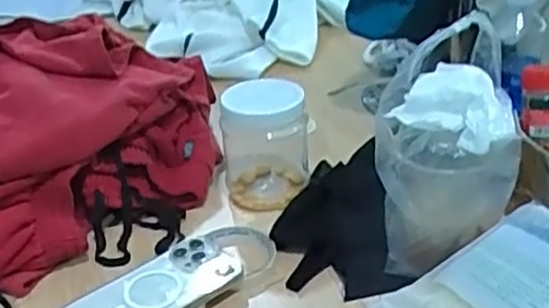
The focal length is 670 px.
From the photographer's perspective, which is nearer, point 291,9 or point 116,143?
point 116,143

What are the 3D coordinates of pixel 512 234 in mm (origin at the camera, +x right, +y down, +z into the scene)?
(191, 65, 549)

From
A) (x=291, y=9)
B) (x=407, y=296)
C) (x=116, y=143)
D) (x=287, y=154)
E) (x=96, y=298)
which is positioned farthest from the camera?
(x=291, y=9)

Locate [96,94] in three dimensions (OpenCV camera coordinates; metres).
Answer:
(-0.196, -0.066, 0.738)

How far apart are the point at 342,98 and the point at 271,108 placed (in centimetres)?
33.3

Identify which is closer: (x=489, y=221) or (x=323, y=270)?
(x=489, y=221)

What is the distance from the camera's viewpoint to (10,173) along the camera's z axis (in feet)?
2.19

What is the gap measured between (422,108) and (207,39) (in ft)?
1.85

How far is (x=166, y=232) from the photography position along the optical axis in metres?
0.73

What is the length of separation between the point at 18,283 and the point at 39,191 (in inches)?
3.70

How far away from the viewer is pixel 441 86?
56.4cm

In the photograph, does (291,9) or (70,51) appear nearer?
(70,51)

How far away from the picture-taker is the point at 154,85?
30.00 inches

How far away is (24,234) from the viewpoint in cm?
64.4

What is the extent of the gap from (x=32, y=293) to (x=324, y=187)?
12.40 inches

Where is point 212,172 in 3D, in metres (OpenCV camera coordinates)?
(-0.074, 0.022, 0.804)

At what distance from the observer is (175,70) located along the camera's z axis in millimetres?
805

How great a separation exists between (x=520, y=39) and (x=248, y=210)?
355 mm

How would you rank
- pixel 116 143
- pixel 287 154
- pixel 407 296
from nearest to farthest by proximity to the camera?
pixel 407 296
pixel 116 143
pixel 287 154

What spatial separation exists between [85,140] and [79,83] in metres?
0.09

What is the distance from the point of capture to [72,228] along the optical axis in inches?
26.46

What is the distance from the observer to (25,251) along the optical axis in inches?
25.34

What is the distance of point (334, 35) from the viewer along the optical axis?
1.20 metres
